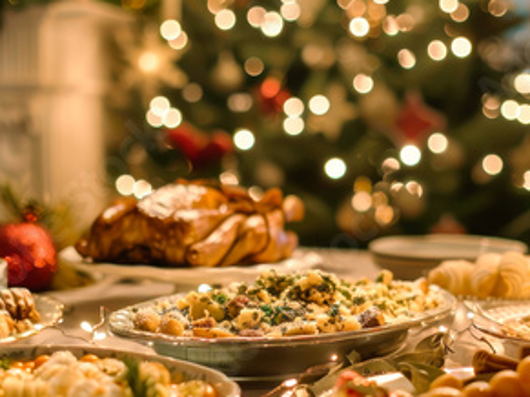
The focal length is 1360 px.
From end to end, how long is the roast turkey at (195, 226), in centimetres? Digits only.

29

